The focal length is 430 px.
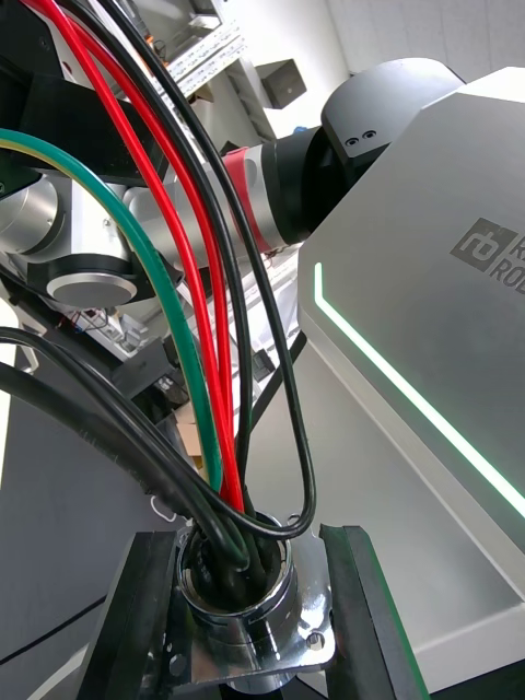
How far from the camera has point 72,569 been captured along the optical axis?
163.7 centimetres

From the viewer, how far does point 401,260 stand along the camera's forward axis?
0.18 meters

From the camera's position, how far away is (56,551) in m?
1.62

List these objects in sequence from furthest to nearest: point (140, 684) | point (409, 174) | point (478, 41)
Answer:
point (478, 41), point (409, 174), point (140, 684)

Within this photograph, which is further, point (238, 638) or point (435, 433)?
point (435, 433)

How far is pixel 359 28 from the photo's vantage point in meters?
2.67

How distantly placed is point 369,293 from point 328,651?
142 millimetres

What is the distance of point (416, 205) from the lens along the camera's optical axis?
0.19 m

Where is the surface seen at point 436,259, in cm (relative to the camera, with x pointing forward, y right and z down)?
(16.8, 7.0, -3.5)

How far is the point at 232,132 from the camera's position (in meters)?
2.80

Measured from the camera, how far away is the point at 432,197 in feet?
0.60

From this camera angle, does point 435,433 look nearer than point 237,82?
Yes

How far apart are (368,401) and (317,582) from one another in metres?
0.09

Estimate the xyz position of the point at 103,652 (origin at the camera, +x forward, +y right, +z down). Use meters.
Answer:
(0.076, -0.028, 0.055)

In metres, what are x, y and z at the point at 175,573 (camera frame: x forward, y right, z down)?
(0.096, -0.019, 0.051)

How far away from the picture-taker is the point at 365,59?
2.85m

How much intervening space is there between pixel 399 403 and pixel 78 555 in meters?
1.92

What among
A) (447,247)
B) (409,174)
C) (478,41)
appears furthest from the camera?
(478,41)

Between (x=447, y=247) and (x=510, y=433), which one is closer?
(x=510, y=433)

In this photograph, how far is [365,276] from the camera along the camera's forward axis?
0.20 m

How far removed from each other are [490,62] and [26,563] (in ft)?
10.48

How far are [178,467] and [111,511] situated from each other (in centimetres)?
226.3
